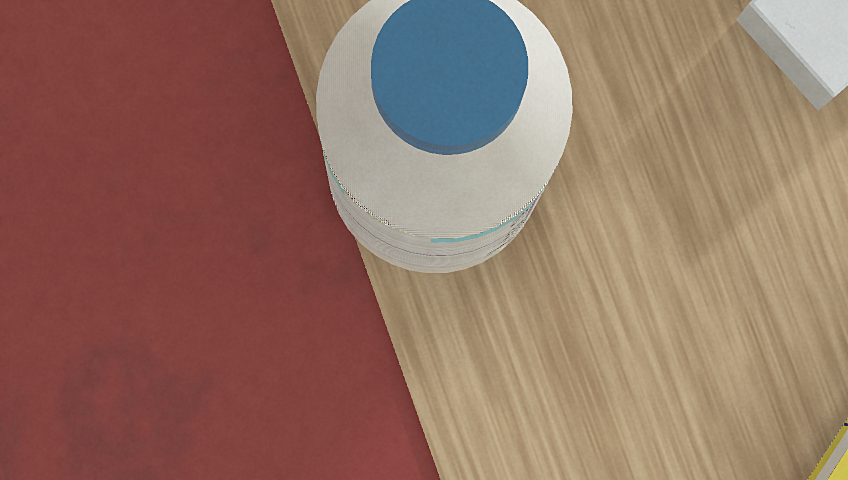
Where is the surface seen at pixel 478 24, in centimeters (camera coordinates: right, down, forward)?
(1.0, -4.1, 44.3)

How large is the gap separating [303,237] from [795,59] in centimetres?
12.9

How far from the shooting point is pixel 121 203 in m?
0.583

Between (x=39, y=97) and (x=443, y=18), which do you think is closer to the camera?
(x=443, y=18)

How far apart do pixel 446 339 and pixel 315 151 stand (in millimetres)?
58

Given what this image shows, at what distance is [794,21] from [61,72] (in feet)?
0.599

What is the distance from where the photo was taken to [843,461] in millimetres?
550

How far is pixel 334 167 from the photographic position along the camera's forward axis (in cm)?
48.3

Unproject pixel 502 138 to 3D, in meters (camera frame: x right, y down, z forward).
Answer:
(0.016, -0.020, 0.461)

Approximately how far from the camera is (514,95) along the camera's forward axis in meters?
0.442

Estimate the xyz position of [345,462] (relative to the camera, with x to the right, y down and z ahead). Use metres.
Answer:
(-0.019, 0.055, 0.578)

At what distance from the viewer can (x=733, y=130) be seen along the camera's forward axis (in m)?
0.586

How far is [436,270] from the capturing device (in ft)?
1.882

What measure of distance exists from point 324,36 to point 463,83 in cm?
15.0

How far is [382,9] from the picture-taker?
0.477 meters

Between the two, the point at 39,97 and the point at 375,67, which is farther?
the point at 39,97

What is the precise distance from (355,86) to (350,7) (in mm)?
123

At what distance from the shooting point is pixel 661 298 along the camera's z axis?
0.581 meters

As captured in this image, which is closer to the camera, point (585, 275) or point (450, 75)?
point (450, 75)

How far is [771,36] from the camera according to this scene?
57.2 centimetres

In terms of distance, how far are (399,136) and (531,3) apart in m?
0.145
